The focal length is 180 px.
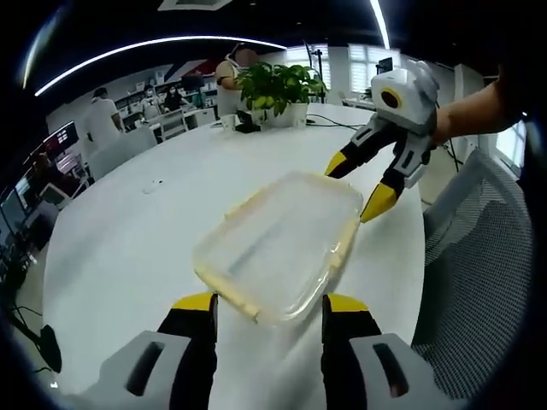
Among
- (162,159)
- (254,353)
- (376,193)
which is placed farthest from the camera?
(162,159)

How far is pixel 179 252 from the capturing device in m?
0.232

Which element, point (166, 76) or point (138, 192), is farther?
point (166, 76)

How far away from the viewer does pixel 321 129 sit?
0.683 metres

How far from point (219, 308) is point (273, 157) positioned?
0.389 meters

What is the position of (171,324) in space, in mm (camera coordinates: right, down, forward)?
(-47, 54, 64)

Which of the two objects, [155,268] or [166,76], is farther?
[166,76]

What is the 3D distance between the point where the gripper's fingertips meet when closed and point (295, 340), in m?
0.076

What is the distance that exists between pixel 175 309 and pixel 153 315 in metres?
0.135

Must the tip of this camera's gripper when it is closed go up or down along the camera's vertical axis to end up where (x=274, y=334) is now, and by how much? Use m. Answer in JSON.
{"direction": "down", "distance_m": 0.066}

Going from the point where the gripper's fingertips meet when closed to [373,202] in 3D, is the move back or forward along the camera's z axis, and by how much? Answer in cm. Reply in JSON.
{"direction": "forward", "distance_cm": 4.0}

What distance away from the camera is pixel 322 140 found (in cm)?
55.9

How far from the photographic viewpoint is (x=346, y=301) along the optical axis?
0.090 m

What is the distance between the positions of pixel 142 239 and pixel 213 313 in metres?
0.260

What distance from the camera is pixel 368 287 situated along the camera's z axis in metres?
0.169

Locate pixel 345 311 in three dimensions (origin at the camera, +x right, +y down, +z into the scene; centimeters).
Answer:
(4.1, 5.4, 8.1)

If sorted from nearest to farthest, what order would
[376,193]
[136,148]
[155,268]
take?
[376,193] < [155,268] < [136,148]

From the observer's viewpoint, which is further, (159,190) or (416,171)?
(159,190)

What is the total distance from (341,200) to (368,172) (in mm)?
248

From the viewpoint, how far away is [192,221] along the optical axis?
0.928ft

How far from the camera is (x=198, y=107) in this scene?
362.6 centimetres

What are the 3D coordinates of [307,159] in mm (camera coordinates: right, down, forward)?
(93, -132, 438)

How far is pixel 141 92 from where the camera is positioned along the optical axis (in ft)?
11.156

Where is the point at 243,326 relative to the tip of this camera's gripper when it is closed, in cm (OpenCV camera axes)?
(-2.4, 6.3, 2.7)

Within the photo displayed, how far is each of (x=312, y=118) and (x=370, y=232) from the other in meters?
0.858

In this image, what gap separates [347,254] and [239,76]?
81.7 centimetres

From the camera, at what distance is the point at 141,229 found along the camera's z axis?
27.8cm
